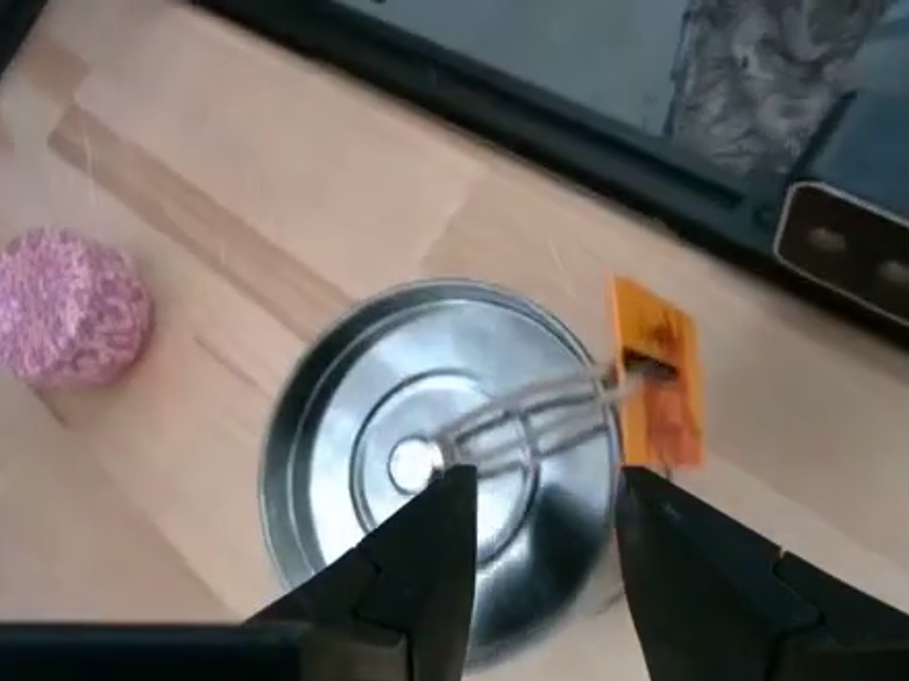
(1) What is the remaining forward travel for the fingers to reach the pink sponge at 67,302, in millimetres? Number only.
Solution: 148
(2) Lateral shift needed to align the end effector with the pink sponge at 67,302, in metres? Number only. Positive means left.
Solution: +0.17
